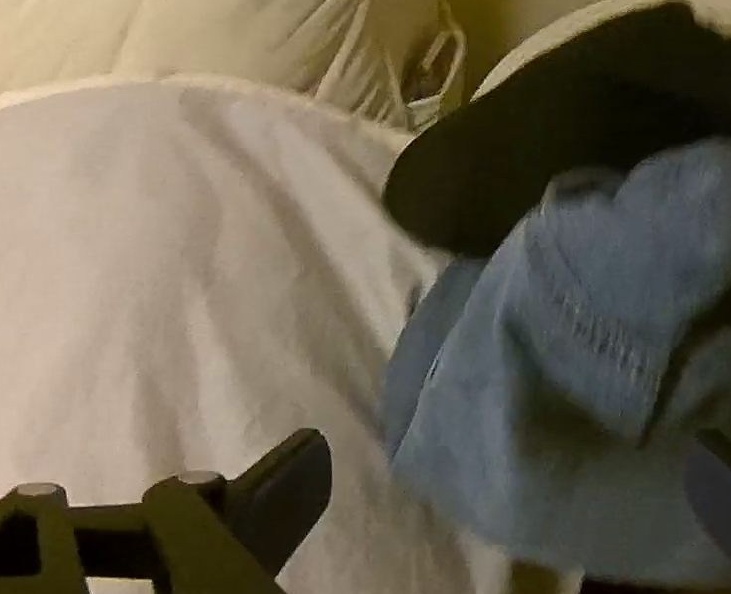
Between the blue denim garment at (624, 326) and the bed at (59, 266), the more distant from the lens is the bed.
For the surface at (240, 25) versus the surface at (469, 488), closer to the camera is the surface at (469, 488).
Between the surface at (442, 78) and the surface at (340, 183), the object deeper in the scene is the surface at (442, 78).
